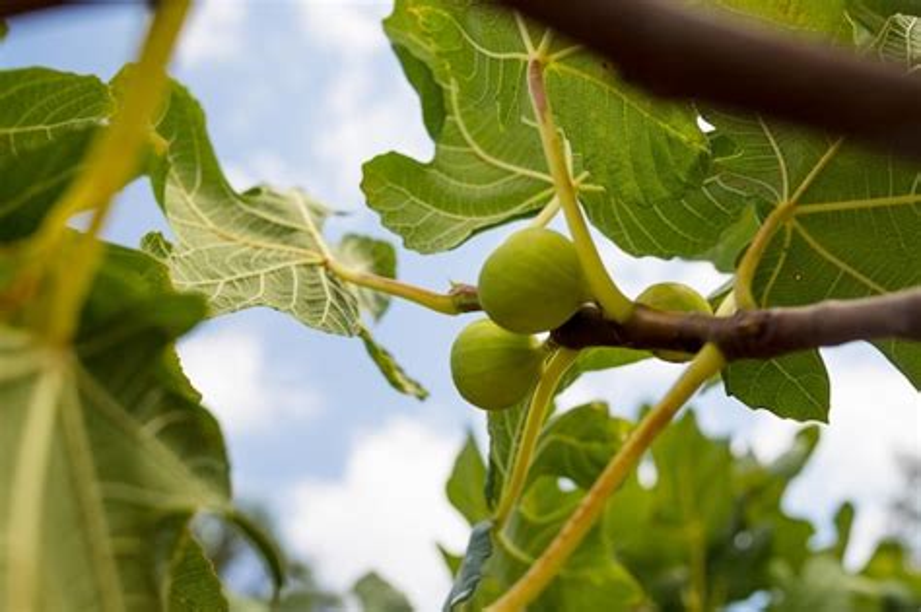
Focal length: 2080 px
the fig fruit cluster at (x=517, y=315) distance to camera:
65.2 centimetres
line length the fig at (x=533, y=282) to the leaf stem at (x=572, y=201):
3.7 centimetres
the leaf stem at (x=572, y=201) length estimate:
8.5 centimetres
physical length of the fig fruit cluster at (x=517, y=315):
6.0 centimetres
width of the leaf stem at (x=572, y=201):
0.6 centimetres
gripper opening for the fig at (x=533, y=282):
3.4 centimetres
